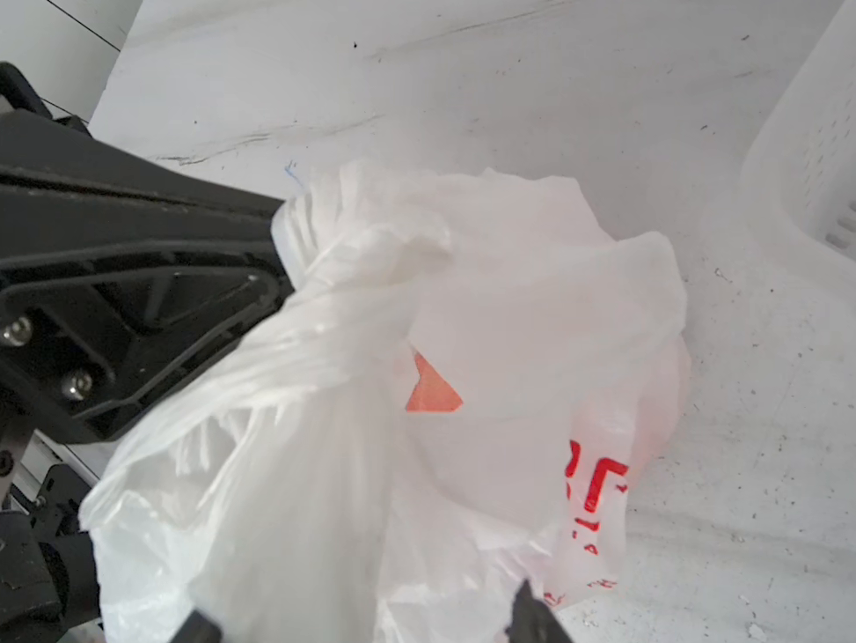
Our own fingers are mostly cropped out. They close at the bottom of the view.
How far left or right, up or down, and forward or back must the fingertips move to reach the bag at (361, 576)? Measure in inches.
0.1 to the left / 0.4 up / 0.1 forward
